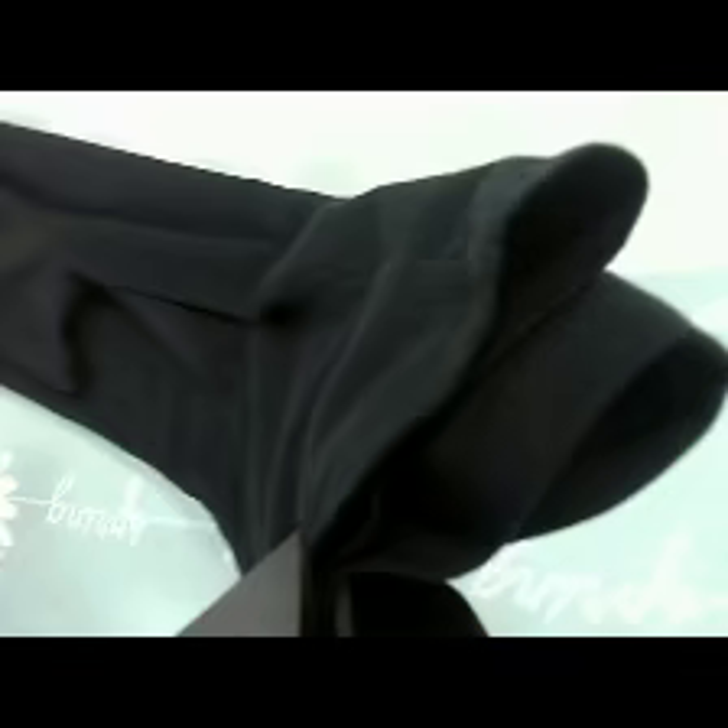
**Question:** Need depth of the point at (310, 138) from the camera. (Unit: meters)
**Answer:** 0.386

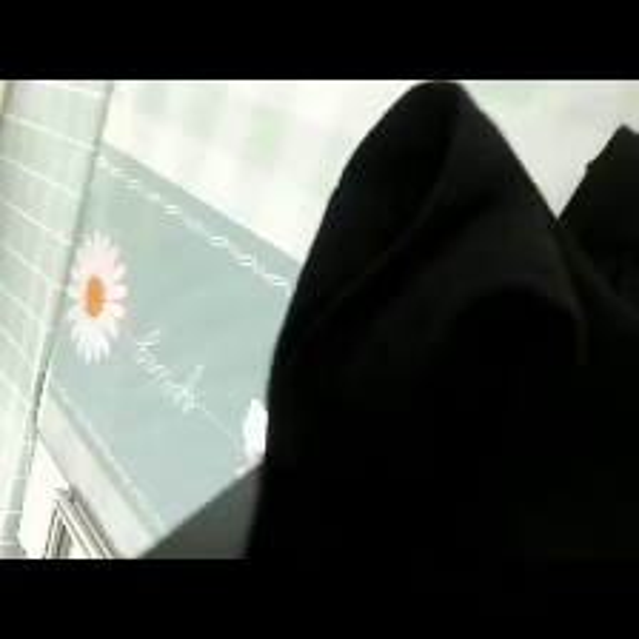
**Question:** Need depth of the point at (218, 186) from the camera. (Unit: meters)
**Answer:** 0.474

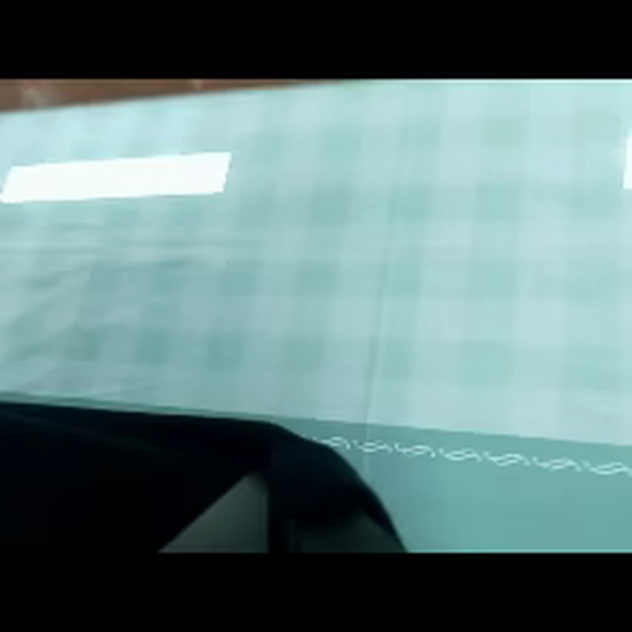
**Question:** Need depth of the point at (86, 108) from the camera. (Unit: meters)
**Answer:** 0.775

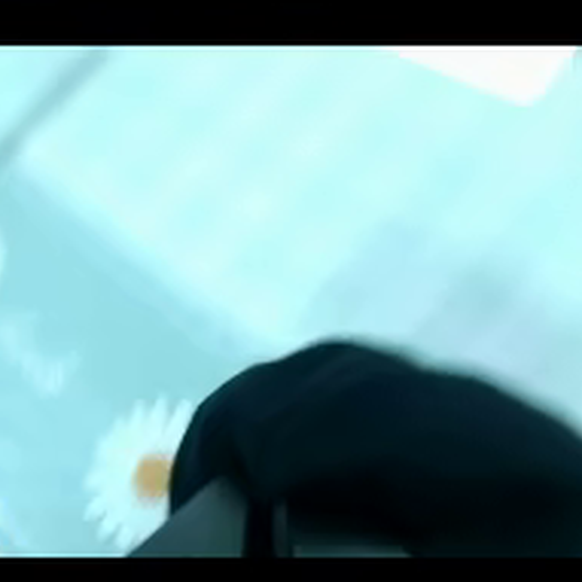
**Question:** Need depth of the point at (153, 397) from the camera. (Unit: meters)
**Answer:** 0.552

